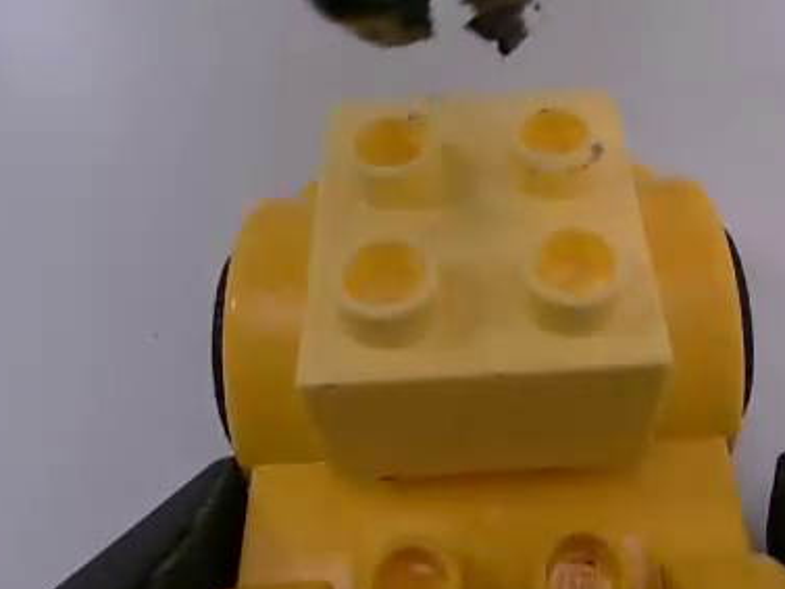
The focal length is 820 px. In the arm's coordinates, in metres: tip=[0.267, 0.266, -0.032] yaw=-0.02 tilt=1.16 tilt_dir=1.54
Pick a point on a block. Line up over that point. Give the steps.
Block: pixel (482, 331)
Where the gripper would land: (516, 506)
Error right in the image ≈ -0.003 m
Error up in the image ≈ 0.004 m
Image right, in the arm's axes = (cos(yaw), sin(yaw)) = (cos(-0.02), sin(-0.02)) = (1.000, -0.020)
Image up, in the arm's axes = (-sin(yaw), cos(yaw)) = (0.020, 1.000)
Move = error right · image right + error up · image up = -0.003 · (1.000, -0.020) + 0.004 · (0.020, 1.000) = (-0.003, 0.004) m
Target = tip + move = (0.267, 0.266) + (-0.003, 0.004) = (0.264, 0.270) m
Length of the move = √((-0.003)² + 0.004²) = 0.005 m
Lined up already (within 0.02 m)? 0.005 < 0.02, so yes
